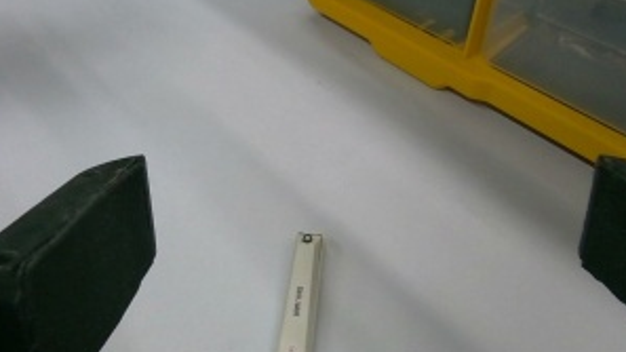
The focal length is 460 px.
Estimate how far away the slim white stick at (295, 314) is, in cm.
18.1
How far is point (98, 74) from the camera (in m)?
0.301
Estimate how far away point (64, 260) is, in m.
0.066
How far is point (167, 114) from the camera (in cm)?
27.3
